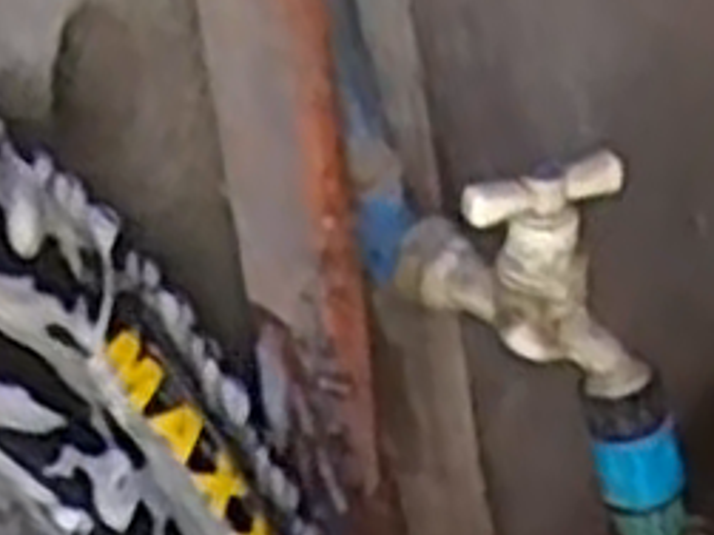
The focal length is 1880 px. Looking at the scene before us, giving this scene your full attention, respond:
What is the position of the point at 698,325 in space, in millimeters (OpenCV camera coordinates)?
(215, 37, 1174)

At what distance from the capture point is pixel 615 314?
3.773 ft

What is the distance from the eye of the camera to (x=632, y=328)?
1.159 m

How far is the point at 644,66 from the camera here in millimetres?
1046

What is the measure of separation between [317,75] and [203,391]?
4.34 inches

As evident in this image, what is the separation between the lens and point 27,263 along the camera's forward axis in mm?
531

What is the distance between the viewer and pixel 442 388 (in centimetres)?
86.6

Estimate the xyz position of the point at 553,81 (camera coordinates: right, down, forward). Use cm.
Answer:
(10.2, -9.7, 97.1)

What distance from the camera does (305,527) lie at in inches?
27.06

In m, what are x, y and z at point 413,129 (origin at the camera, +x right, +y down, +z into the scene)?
(0.023, -0.057, 0.773)

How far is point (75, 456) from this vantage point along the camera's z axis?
572 mm

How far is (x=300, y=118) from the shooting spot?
1.992 ft

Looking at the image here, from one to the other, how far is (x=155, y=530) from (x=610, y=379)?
18.5 centimetres

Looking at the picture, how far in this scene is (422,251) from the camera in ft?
2.393
